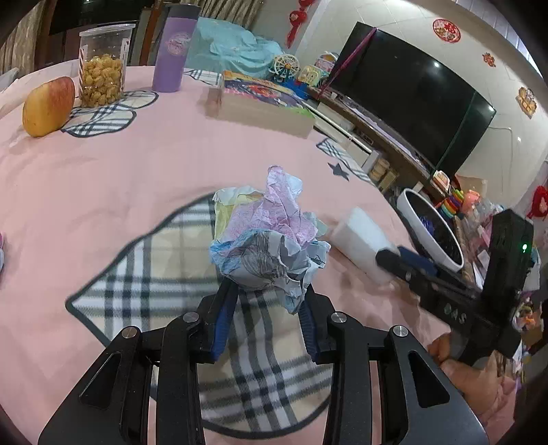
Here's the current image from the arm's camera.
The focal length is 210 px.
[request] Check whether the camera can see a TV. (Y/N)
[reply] Y.
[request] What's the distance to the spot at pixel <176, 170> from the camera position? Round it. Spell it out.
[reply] Eight inches.
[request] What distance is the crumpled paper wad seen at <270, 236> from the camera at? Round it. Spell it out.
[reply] Three inches.
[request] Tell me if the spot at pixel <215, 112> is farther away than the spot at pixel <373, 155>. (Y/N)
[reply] N.
